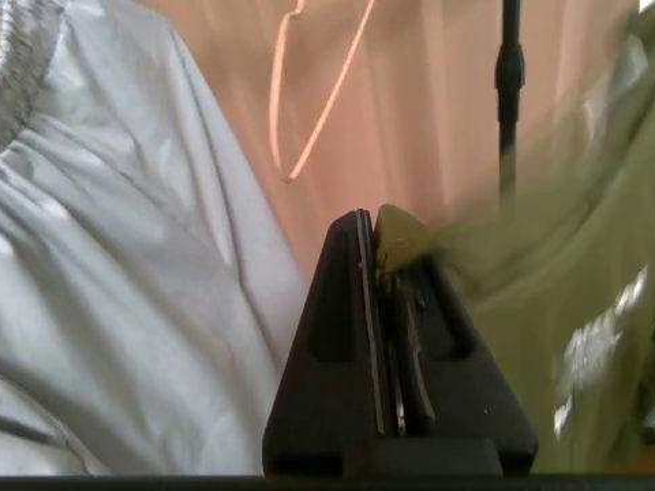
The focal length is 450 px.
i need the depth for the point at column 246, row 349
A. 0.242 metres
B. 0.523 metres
B. 0.523 metres
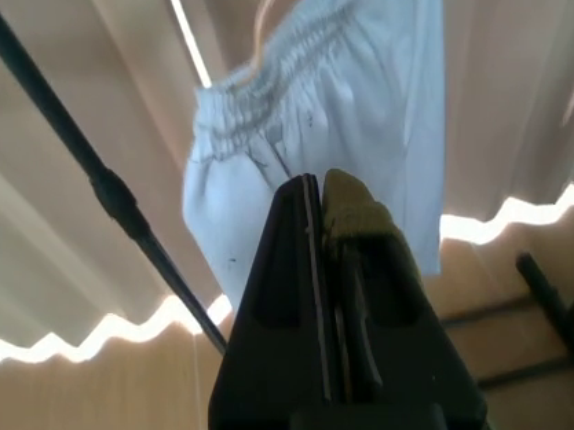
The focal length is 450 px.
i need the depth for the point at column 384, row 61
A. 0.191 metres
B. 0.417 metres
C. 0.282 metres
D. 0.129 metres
B. 0.417 metres
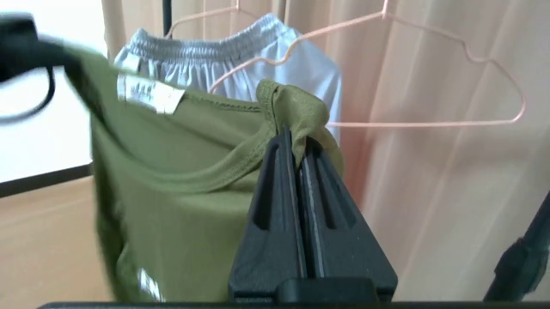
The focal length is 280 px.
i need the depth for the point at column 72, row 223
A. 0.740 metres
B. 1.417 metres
B. 1.417 metres
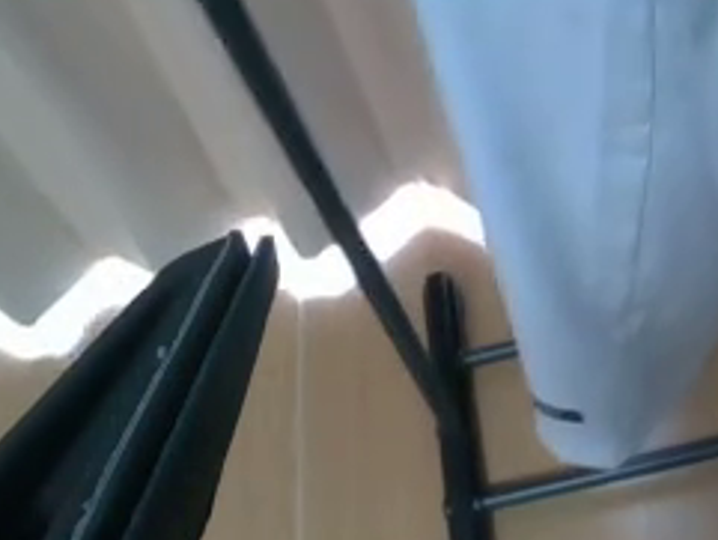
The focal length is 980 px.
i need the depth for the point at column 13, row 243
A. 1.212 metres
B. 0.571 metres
A. 1.212 metres
